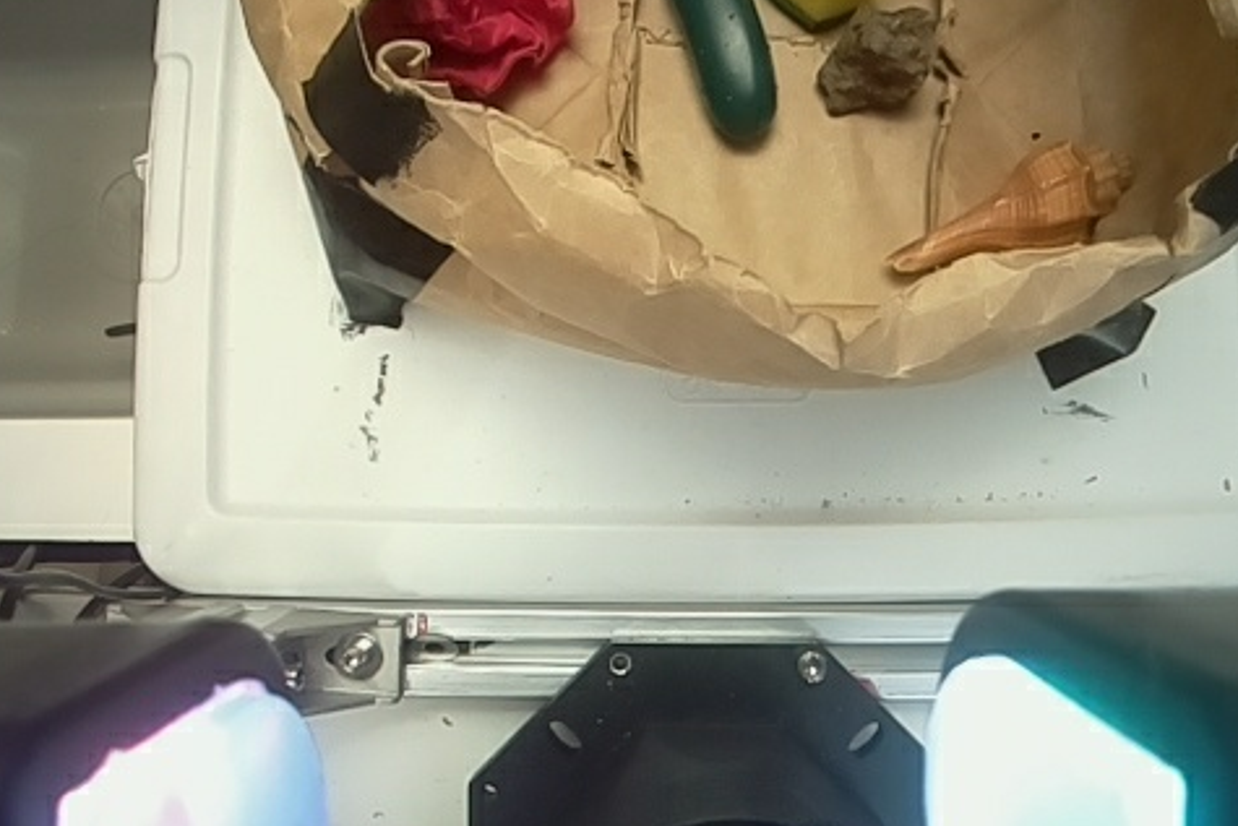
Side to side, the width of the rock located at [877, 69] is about 1.3 inches.
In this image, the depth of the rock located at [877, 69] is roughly 10.6 inches.
